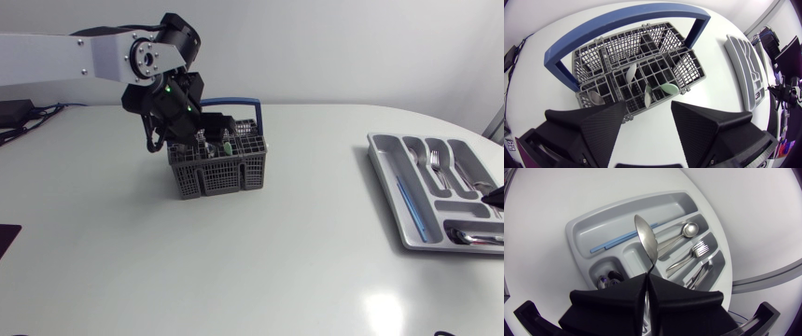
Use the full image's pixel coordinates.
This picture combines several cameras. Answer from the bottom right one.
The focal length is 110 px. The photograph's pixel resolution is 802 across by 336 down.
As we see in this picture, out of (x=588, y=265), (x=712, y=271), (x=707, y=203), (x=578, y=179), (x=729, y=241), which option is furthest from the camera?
(x=729, y=241)

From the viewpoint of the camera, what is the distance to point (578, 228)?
16.8 centimetres

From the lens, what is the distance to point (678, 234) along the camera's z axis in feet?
0.986

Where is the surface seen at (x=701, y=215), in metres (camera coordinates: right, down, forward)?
(0.153, -0.113, 0.305)

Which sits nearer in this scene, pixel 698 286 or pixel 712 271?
pixel 698 286

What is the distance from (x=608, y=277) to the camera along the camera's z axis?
0.176 metres

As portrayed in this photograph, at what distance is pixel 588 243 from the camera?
0.186 metres

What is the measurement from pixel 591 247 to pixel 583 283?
7.2cm

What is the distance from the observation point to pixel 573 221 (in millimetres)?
151

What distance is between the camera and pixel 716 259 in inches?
12.84

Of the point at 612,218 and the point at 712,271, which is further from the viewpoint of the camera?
the point at 712,271

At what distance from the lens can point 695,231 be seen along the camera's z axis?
314 millimetres

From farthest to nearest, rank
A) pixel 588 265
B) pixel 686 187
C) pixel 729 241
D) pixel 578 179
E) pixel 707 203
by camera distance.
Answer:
pixel 729 241 → pixel 707 203 → pixel 686 187 → pixel 578 179 → pixel 588 265

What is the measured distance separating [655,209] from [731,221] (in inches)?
19.48

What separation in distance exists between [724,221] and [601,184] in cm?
63.7

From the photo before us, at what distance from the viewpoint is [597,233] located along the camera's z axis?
199mm

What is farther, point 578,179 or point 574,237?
point 578,179

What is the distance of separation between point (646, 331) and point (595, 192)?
349mm

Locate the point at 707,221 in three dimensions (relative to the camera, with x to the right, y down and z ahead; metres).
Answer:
(0.175, -0.096, 0.307)

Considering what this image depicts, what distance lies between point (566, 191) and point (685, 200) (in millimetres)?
363

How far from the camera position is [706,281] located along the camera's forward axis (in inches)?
11.03

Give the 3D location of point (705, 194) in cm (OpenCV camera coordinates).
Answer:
(30.9, -33.3, 51.6)

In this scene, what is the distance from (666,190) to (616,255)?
0.311 meters
